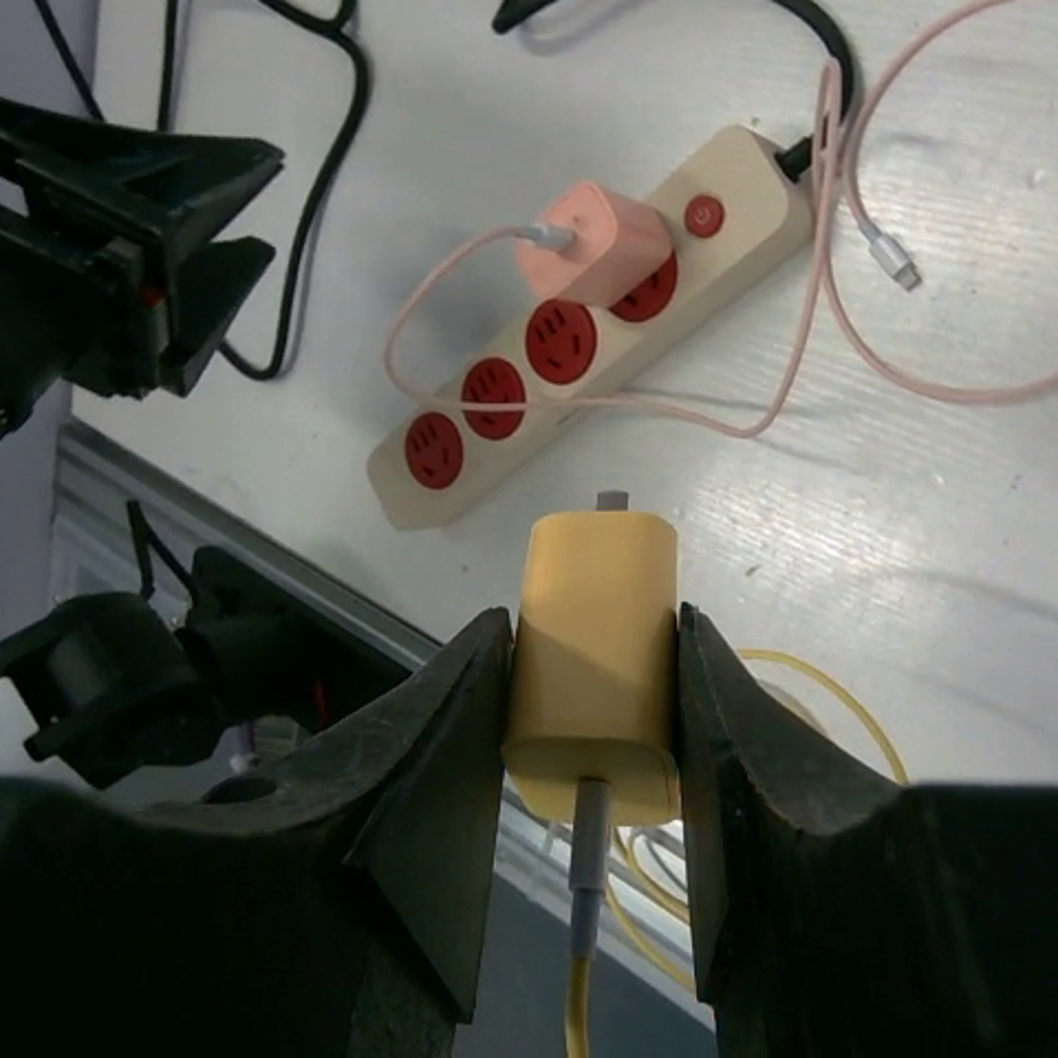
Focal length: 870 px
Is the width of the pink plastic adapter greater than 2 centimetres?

Yep.

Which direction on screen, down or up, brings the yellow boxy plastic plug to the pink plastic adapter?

Up.

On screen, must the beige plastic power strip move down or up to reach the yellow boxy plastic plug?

Down.

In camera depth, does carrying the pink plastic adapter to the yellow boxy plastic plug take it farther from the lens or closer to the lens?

Closer.

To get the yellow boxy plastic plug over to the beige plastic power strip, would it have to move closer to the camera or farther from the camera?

Farther.

